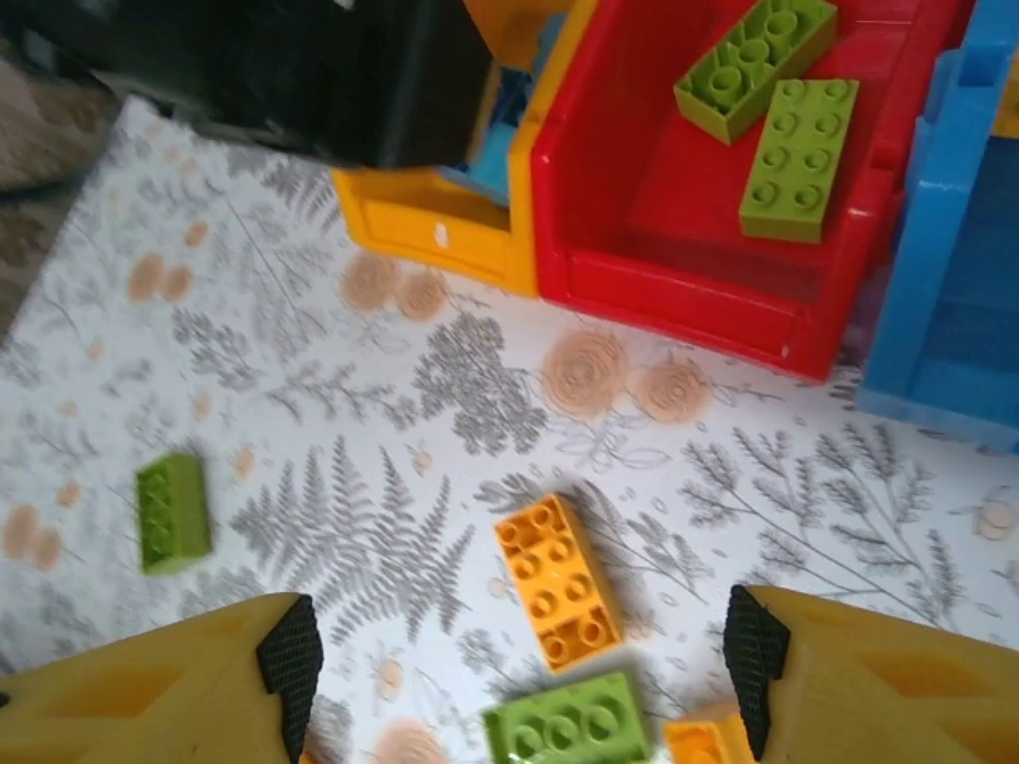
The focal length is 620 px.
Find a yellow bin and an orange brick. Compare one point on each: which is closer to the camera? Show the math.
Yellow bin: pixel (432, 223), depth ≈ 29.1 cm
Orange brick: pixel (558, 581), depth ≈ 24.7 cm
Depths: 24.7 < 29.1
Closer: orange brick
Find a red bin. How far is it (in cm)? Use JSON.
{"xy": [669, 304], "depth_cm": 23.6}
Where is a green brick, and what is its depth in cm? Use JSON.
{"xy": [566, 725], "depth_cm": 24.1}
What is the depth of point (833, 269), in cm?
19.1
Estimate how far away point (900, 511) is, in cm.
22.0
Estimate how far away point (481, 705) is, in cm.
26.6
